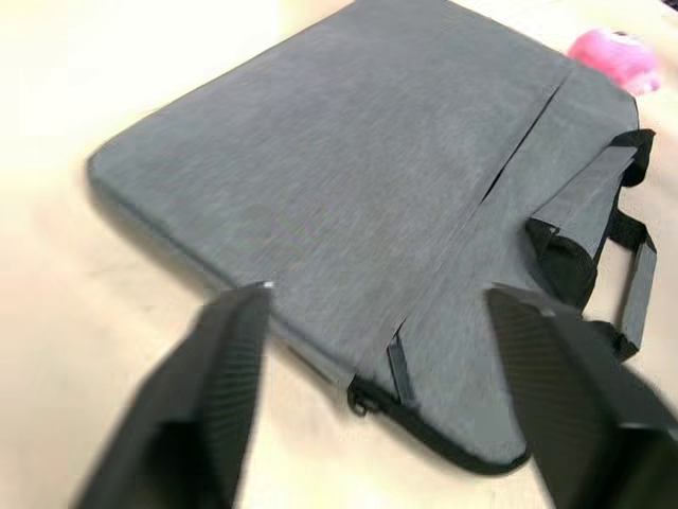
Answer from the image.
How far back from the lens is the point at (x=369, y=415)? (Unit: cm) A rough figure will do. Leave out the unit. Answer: 17
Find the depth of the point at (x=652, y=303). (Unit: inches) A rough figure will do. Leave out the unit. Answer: 10
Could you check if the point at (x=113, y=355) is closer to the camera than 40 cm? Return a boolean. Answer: True
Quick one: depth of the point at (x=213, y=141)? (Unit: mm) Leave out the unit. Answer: 200
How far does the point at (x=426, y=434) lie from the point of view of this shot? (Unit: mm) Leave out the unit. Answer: 162
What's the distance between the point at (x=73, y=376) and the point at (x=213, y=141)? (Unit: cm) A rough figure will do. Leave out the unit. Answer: 12
